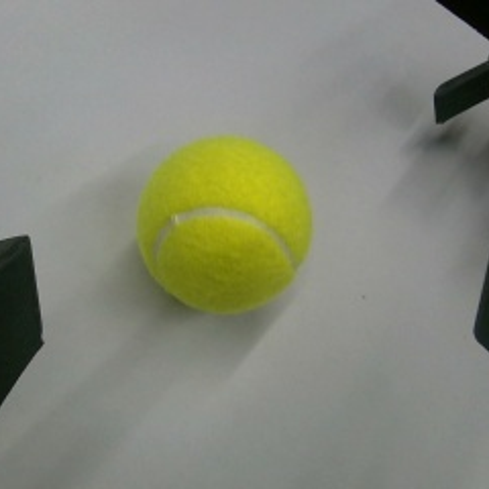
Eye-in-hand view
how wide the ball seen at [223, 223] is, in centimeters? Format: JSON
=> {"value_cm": 6.1}
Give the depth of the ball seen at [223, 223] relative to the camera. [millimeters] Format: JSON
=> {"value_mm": 140}
